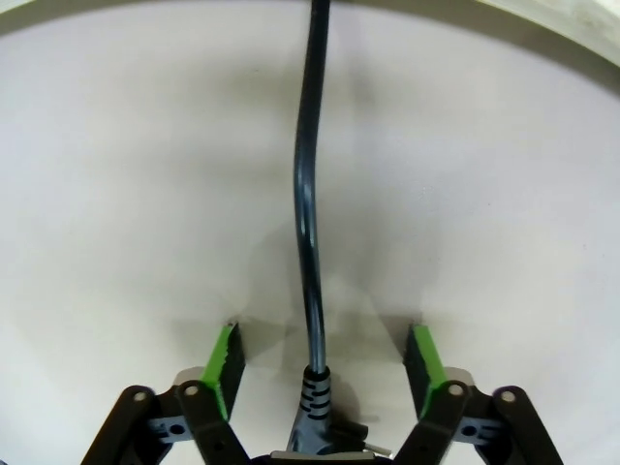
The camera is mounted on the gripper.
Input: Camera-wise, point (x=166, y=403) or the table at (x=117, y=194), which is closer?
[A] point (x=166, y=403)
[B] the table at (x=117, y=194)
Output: [A]
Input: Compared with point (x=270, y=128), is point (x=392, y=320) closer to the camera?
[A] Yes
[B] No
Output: [B]
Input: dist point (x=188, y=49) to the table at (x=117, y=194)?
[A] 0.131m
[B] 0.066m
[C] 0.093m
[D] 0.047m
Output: [B]
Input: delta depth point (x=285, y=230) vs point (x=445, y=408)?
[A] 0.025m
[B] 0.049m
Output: [B]
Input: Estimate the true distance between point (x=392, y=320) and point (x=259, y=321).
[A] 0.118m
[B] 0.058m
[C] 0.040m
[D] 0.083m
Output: [B]
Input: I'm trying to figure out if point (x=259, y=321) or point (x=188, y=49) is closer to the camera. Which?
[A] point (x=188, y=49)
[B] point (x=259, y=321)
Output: [A]
